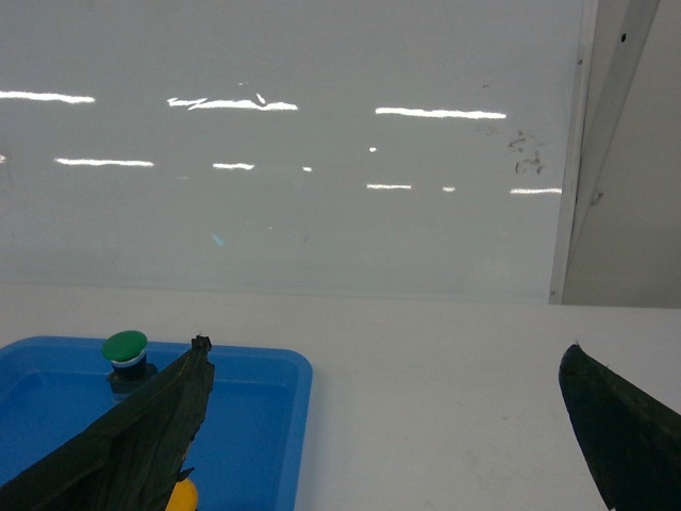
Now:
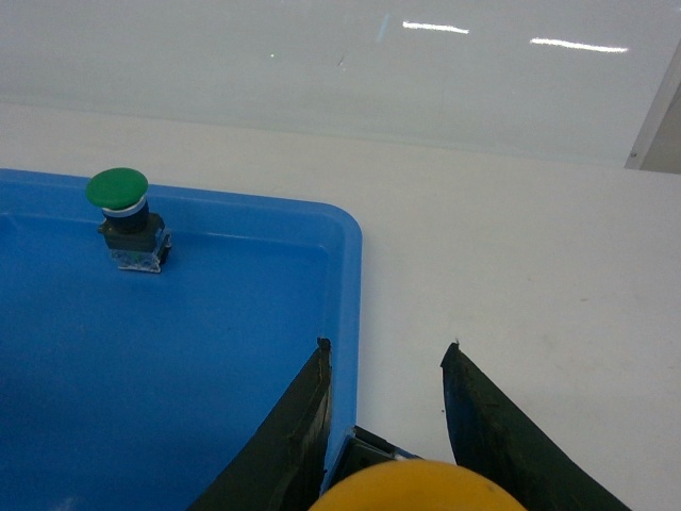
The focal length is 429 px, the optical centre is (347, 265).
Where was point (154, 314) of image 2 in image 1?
hidden
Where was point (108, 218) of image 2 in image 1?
[115, 369]
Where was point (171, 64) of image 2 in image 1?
[177, 248]
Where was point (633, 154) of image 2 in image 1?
[552, 293]
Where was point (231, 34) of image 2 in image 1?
[223, 225]
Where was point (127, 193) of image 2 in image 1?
[131, 349]
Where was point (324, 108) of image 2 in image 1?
[295, 273]
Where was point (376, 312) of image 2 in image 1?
[324, 437]
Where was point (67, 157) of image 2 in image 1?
[89, 323]
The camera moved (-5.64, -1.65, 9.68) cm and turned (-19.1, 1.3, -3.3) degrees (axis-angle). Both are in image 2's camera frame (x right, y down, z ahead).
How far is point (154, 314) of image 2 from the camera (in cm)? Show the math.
Same point in image 1: hidden, so can't triangulate
Depth by eye ≈ 30.0 cm
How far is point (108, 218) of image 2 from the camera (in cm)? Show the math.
Same point in image 1: (115, 369)
Lens distortion: small
With the camera's turn undone = (115, 369) rotated by (19.1, -1.3, 3.3) degrees = (105, 211)
Shift in y = 211 - 218 = -7 px, too small to triangulate
Depth by eye ≈ 28.4 cm
